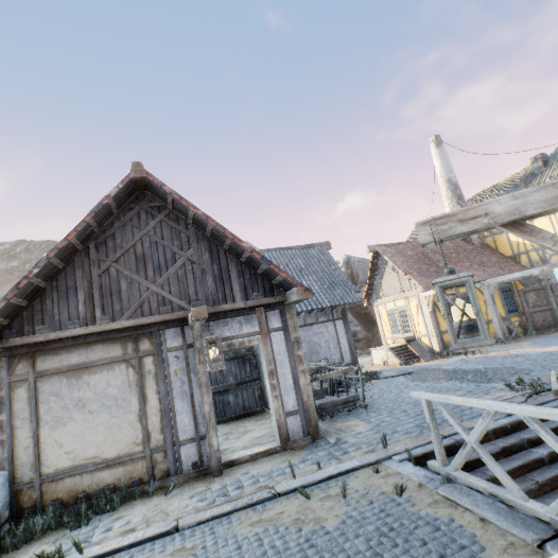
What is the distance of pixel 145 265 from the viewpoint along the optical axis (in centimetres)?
677

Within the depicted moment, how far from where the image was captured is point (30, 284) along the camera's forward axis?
224 inches

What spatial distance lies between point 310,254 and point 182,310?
948cm

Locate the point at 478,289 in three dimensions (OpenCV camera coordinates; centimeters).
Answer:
(955, 47, 1656)

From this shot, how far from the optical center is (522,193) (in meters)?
2.50

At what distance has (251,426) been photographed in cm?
944

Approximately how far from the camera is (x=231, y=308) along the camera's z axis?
23.1 ft

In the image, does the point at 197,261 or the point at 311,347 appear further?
the point at 311,347

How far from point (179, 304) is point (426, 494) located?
16.5 feet

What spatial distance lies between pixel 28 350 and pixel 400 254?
52.1 feet

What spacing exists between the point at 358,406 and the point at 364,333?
1430 centimetres

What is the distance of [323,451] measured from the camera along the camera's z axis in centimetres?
662

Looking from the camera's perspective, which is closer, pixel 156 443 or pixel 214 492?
pixel 214 492

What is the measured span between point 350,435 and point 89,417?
5.09 meters

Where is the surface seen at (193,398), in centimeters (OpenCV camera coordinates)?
(-170, 236, 674)

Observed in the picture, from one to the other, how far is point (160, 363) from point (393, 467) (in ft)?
14.7

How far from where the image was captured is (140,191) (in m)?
7.00

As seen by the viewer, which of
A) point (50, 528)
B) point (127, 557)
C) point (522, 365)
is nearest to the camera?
point (127, 557)

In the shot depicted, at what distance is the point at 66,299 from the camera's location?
6.24 meters

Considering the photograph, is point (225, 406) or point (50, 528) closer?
point (50, 528)

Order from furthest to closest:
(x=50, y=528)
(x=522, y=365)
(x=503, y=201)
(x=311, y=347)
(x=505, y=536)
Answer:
(x=311, y=347) → (x=522, y=365) → (x=50, y=528) → (x=505, y=536) → (x=503, y=201)

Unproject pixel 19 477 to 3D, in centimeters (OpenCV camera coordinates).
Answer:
(-441, 337, 574)

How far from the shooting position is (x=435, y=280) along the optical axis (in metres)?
2.60
